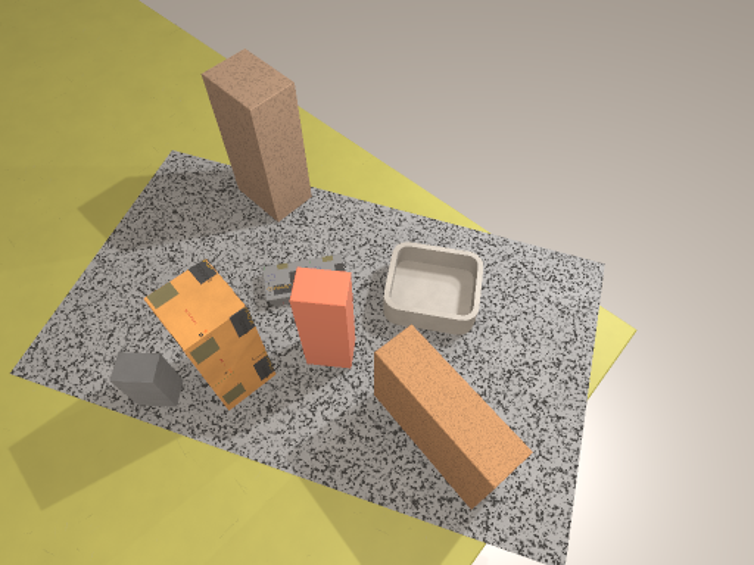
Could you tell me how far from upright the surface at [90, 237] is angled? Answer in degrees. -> 90
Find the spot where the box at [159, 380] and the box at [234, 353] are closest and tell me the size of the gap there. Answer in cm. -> 2.0
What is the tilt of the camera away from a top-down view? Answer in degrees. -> 31
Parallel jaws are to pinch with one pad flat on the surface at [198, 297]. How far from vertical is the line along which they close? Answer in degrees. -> 0
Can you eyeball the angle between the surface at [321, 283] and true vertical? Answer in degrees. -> 90
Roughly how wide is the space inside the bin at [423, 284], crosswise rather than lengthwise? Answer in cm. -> 9.0
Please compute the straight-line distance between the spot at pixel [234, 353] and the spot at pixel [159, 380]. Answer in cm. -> 10.2
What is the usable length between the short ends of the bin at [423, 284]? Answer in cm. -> 10.6
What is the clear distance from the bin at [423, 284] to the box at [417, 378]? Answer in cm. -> 6.1
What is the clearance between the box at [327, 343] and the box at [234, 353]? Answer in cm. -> 4.0
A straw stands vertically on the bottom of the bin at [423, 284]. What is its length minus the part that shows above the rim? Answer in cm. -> 3.5
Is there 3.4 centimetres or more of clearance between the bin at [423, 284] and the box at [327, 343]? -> yes
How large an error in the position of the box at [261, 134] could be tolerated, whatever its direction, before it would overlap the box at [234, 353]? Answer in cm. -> 18.3
